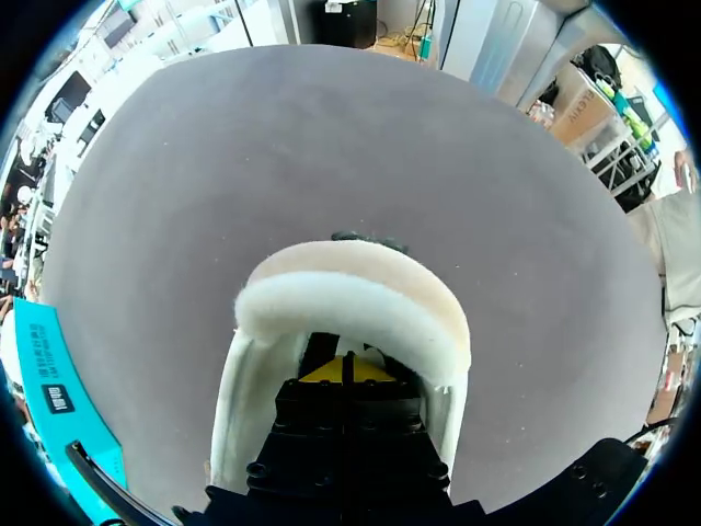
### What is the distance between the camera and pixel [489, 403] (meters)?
0.128m

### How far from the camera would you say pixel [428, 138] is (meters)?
0.177m

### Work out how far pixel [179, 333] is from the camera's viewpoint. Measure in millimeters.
147mm

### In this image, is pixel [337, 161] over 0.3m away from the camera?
no

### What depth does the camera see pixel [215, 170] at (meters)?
0.178m

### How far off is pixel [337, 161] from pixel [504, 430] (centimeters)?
26.0cm

